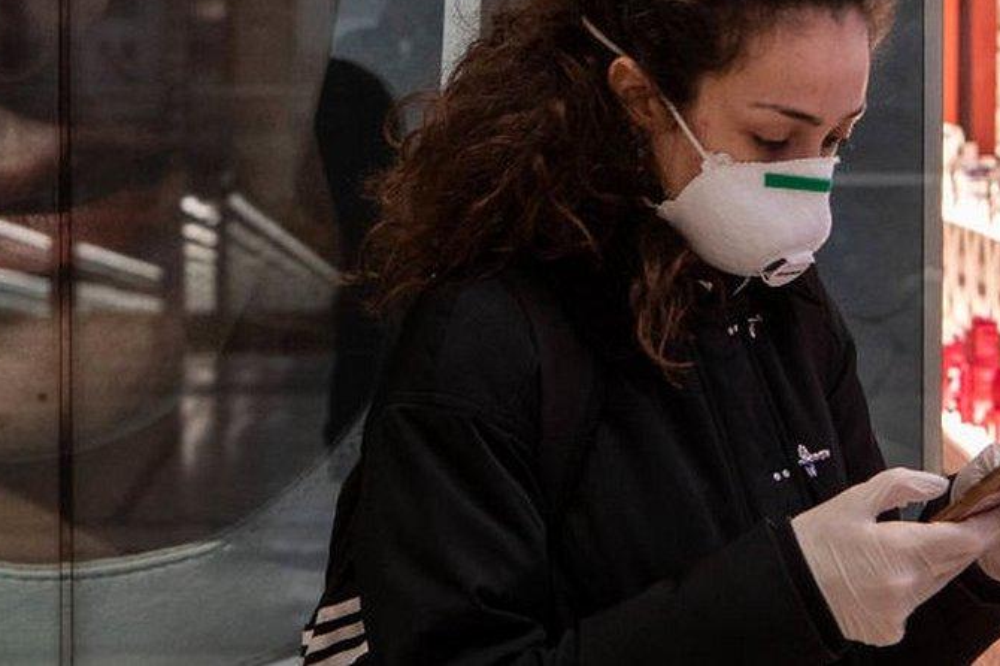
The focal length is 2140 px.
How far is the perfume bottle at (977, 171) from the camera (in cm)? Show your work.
Edges: (970, 142), (970, 200)
Real size ≈ 15.8 cm
Size in pixels = 200 - 142 = 58 px
Distance = focal length × real size / size in pixels = 2140 × 15.8 / 58 = 583.0 cm
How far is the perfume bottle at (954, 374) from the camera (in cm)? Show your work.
Edges: (954, 337), (950, 409)
Real size ≈ 18.1 cm
Size in pixels = √((954 - 950)² + (409 - 337)²) = 72 px
Distance = focal length × real size / size in pixels = 2140 × 18.1 / 72 = 538.0 cm
